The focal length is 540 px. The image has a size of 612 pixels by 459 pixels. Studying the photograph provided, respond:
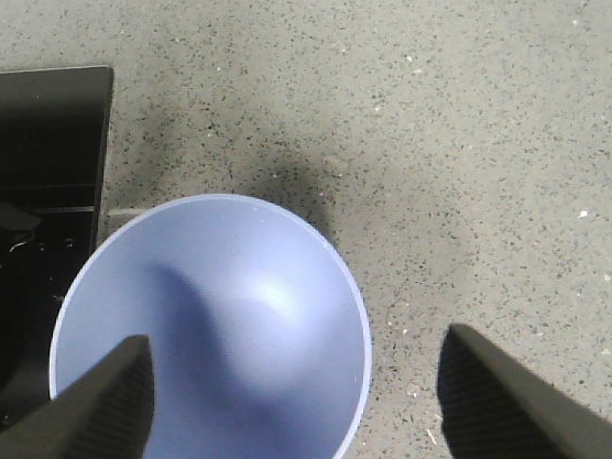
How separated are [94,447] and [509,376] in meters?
0.067

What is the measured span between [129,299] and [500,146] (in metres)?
0.239

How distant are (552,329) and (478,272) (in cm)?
4.9

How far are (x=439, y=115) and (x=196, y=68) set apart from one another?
0.171m

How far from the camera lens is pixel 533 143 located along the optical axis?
33.8 cm

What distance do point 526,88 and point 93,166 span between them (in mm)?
289

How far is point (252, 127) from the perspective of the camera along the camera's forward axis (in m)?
0.362

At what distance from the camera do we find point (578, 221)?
0.321 metres

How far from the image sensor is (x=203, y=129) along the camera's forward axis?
0.365m

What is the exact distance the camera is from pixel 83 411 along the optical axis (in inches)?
3.26

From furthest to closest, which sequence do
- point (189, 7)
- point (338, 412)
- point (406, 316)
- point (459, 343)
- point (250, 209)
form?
point (189, 7) → point (406, 316) → point (250, 209) → point (338, 412) → point (459, 343)

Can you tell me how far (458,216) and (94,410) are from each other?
27.8 centimetres

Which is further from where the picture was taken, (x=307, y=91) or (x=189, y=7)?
(x=189, y=7)

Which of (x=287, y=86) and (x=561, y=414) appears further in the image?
(x=287, y=86)

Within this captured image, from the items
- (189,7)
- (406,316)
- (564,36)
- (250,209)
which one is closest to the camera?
(250,209)

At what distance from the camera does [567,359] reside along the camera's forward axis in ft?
0.986

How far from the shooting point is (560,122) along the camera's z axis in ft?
1.114

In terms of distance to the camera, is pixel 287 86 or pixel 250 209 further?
pixel 287 86

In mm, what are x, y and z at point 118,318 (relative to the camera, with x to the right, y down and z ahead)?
(-98, 47, 282)

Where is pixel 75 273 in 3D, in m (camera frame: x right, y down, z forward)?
(-0.146, 0.028, 0.341)

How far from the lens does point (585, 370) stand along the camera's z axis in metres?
0.298

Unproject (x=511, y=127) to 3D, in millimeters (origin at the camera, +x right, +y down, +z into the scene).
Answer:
(129, -65, 342)

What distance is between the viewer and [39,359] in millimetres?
328
